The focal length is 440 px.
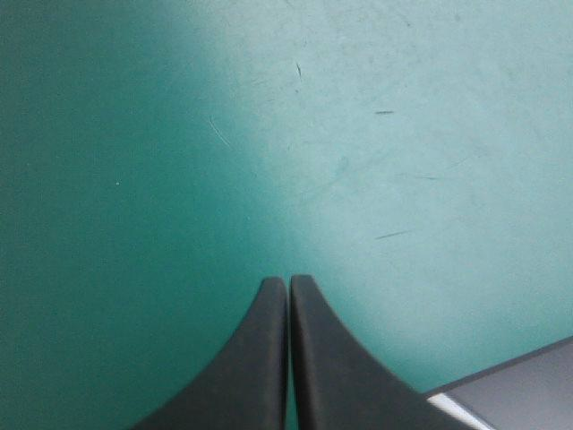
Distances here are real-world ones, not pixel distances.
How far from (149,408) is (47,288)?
0.078 metres

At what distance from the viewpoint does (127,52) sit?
0.250 m

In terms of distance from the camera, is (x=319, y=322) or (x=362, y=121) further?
(x=362, y=121)

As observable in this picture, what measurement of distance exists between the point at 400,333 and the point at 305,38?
0.159m

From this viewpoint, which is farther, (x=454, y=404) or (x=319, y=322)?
(x=454, y=404)

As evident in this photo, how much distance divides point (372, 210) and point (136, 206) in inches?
4.71

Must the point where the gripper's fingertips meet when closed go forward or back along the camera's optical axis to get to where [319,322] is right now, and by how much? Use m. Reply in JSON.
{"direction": "back", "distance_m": 0.030}

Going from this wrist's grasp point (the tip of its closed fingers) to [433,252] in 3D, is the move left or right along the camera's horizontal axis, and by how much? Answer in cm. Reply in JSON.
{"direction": "right", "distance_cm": 6.9}

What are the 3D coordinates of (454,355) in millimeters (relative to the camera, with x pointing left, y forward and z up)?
(-76, 197, -72)

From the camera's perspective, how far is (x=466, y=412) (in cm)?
19.1

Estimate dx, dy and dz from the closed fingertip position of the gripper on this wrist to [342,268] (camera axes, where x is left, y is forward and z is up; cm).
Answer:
(-2.7, 9.1, -0.5)

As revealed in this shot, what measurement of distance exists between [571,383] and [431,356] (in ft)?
0.192

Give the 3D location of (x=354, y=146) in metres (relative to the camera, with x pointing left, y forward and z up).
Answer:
(-0.037, 0.225, 0.024)

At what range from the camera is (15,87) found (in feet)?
0.821

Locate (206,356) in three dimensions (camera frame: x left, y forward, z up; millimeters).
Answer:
(36, 207, -76)

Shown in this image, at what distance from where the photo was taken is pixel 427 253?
0.209 m

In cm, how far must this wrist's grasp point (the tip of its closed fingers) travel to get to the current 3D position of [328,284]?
9.3

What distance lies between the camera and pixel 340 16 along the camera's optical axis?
243mm

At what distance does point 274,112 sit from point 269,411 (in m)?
0.187

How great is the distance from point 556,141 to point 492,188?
39mm

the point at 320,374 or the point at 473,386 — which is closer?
the point at 320,374

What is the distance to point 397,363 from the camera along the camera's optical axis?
0.653 feet

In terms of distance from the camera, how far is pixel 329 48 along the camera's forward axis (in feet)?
0.785

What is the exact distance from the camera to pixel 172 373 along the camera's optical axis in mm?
207

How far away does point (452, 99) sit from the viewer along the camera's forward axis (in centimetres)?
22.6
